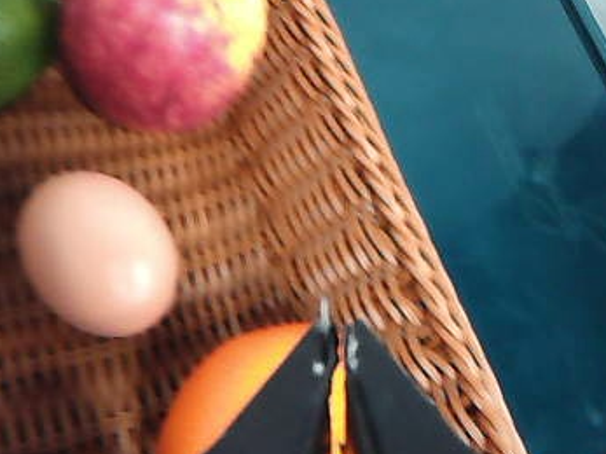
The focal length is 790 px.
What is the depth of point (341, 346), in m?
0.125
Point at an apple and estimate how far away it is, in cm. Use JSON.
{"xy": [166, 13], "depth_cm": 25.8}
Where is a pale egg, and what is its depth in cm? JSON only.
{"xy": [100, 257], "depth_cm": 24.4}
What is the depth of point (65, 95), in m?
0.307
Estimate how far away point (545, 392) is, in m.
0.329
